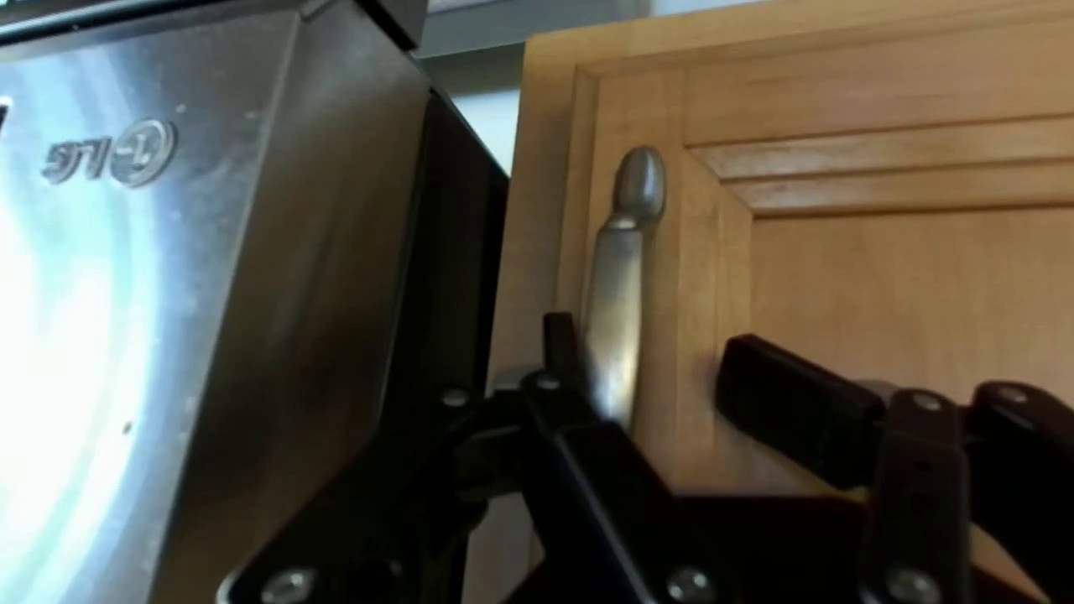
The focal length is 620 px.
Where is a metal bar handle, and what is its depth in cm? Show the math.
Pixel: (618, 286)
Endpoints: (590, 280), (643, 288)
Size in pixels = √((643 − 590)² + (288 − 280)²) = 54 px
Real size ≈ 1.3 cm
Distance = focal length × real size / size in pixels = 620 × 1.3 / 54 = 14.9 cm
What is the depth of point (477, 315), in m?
0.197
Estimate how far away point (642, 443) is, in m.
0.151
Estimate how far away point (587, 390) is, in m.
0.142
